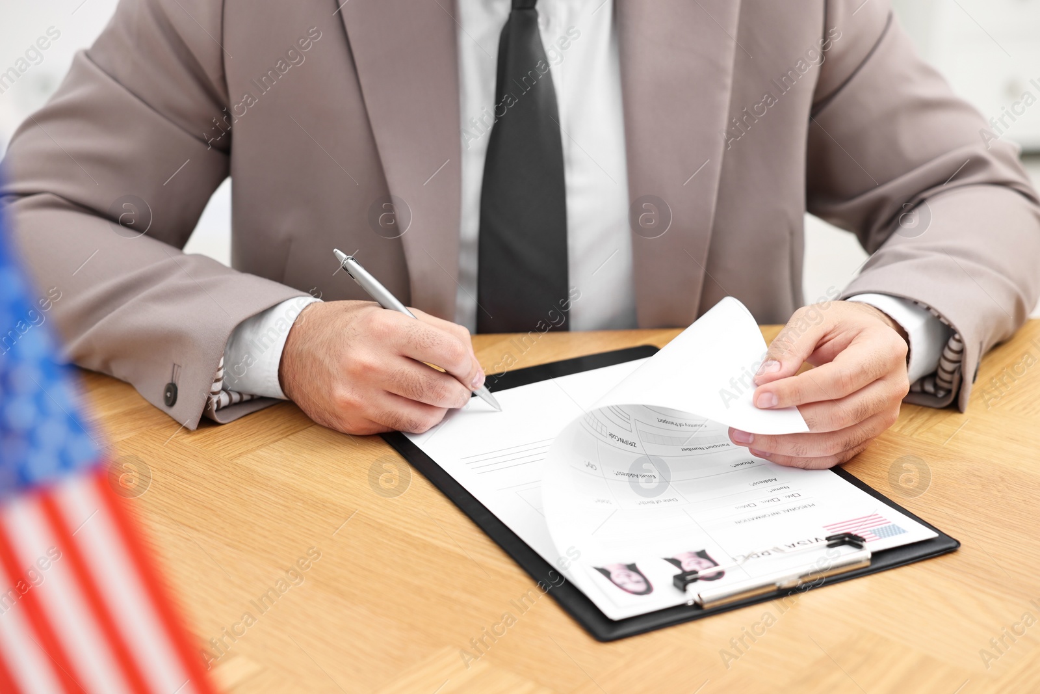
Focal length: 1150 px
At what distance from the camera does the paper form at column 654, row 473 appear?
around 65.6 cm
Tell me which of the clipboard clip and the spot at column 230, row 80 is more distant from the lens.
the spot at column 230, row 80
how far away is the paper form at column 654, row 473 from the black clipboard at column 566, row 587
around 11.2 cm
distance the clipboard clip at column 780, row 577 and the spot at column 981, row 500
around 16.1 cm
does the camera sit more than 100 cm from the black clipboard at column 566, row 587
no
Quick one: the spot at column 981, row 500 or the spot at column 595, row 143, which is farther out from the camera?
the spot at column 595, row 143
